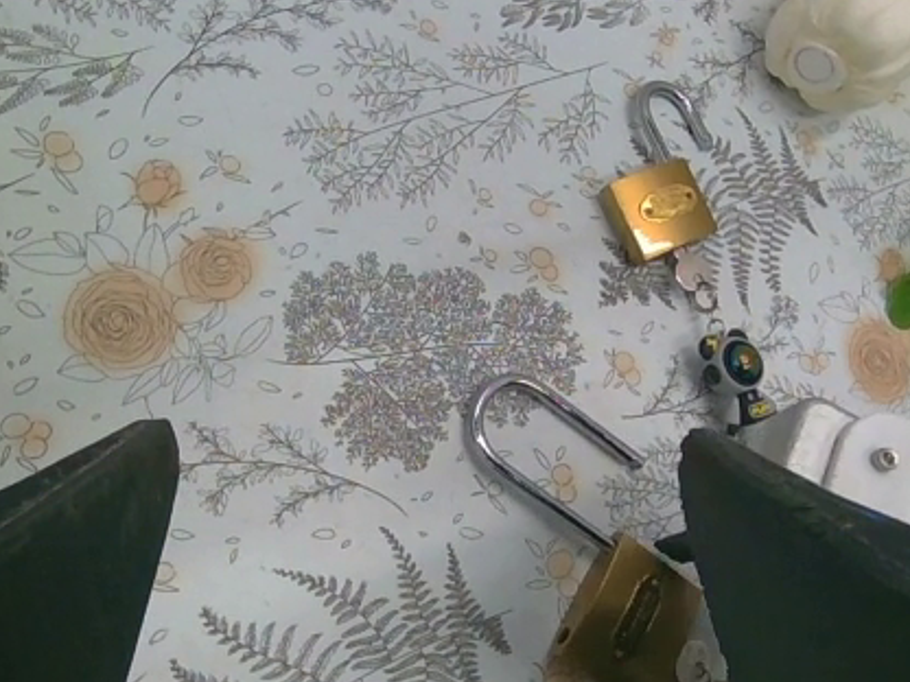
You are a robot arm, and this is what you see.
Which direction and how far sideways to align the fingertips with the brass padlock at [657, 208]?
right: 10.2 cm
